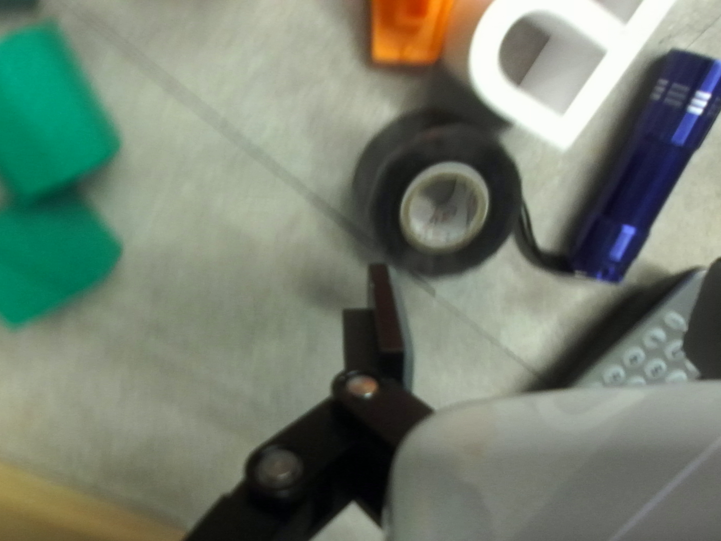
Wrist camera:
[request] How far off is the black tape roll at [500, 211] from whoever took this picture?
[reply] Roughly 19.8 centimeters from the viewpoint.
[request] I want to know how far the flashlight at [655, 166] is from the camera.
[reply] About 20.6 centimeters from the camera.
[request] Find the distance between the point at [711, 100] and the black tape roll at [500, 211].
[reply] Just about 8.1 centimeters.
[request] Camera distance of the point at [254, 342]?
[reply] 25.0 centimeters.
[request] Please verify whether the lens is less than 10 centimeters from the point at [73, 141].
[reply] nope
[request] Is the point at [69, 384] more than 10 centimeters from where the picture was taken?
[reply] yep
